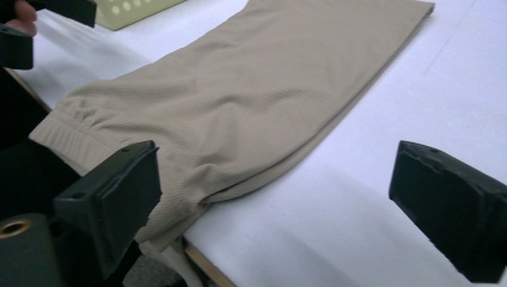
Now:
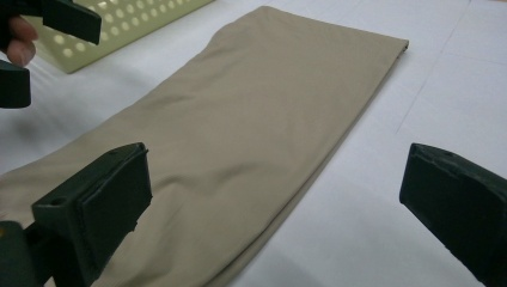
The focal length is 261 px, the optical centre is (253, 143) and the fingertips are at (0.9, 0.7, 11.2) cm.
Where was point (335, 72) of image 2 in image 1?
[366, 28]
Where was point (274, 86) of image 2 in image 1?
[310, 38]
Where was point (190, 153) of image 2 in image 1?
[242, 82]
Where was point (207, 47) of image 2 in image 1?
[245, 7]
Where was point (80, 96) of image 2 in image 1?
[128, 45]
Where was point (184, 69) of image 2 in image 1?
[227, 24]
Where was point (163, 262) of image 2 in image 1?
[230, 151]
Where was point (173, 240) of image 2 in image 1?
[236, 139]
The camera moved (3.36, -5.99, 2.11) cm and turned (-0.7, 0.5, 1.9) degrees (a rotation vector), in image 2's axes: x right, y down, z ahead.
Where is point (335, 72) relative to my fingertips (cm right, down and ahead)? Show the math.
Same point in image 1: (366, 28)
Lens distortion: small
With the camera's turn undone = (366, 28) rotated by (0.7, -0.5, -1.9) degrees = (360, 21)
Disparity in y = 21 − 72 = -51 px
Pixels from centre = 21 − 143 = -122 px
Depth = (focal length × move down − pixels from centre × move ahead) ÷ disparity = (261 × (-5.99) − (-122) × 2.11) ÷ (-51) = (-1563.39 − (-257.42)) ÷ (-51) = -1305.97 ÷ (-51) = 25.6 cm
Right of the camera = (x − centre x) × depth ÷ focal length = (335 − 253) × 25.6 ÷ 261 = 8.0 cm
Down from the camera = (y − centre y) × depth ÷ focal length = (72 − 143) × 25.6 ÷ 261 = -7.0 cm
Offset = (right, down, depth) − fingertips = (8.0, -7.0, 25.6) − (0.9, 0.7, 11.2) = (7.1, -7.7, 14.4) cm
If I closed now, would that point be between the fingertips? no
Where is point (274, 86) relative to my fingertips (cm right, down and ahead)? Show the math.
Same point in image 1: (310, 38)
Lens distortion: small
With the camera's turn undone = (310, 38) rotated by (0.7, -0.5, -1.9) degrees = (304, 33)
Disparity in y = 33 − 86 = -53 px
Pixels from centre = 33 − 143 = -110 px
Depth = (focal length × move down − pixels from centre × move ahead) ÷ disparity = (261 × (-5.99) − (-110) × 2.11) ÷ (-53) = (-1563.39 − (-232.1)) ÷ (-53) = -1331.29 ÷ (-53) = 25.1 cm
Right of the camera = (x − centre x) × depth ÷ focal length = (274 − 253) × 25.1 ÷ 261 = 2.0 cm
Down from the camera = (y − centre y) × depth ÷ focal length = (86 − 143) × 25.1 ÷ 261 = -5.5 cm
Offset = (right, down, depth) − fingertips = (2.0, -5.5, 25.1) − (0.9, 0.7, 11.2) = (1.1, -6.2, 13.9) cm
If I closed now, would that point be between the fingertips? no
